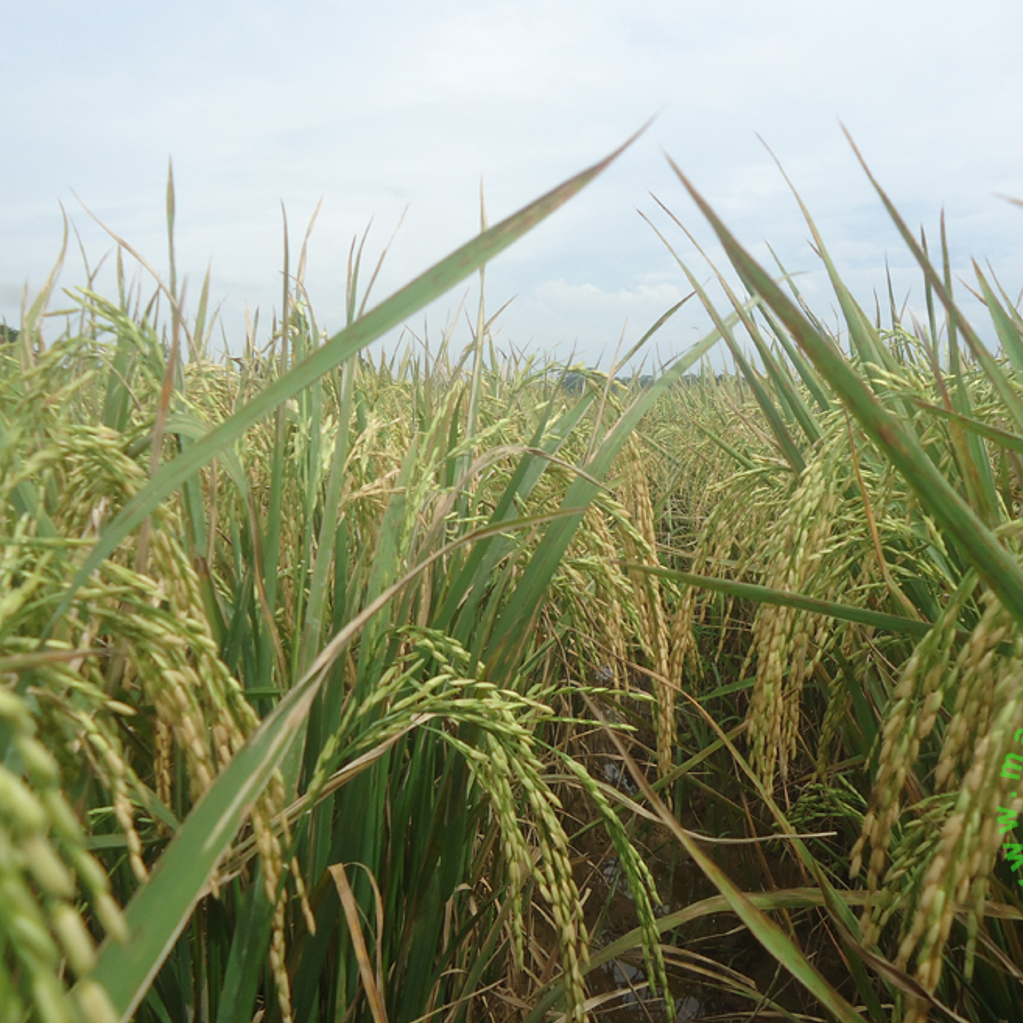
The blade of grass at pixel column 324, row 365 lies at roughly 36.4 cm from the camera.
